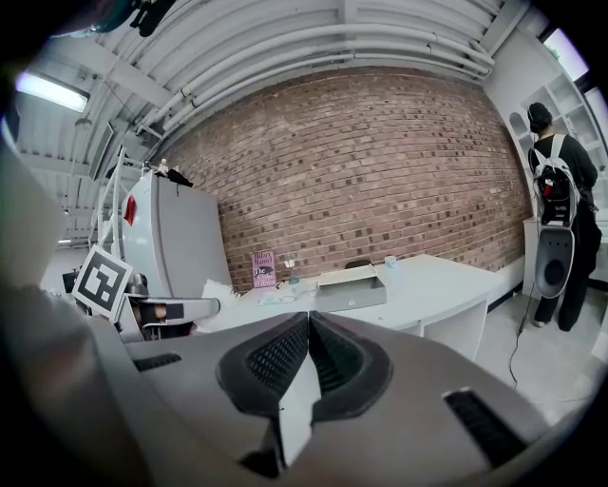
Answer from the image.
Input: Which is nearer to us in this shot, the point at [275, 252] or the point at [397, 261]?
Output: point at [397, 261]
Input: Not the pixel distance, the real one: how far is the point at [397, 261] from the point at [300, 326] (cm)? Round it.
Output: 96
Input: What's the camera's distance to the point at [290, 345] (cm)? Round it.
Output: 8
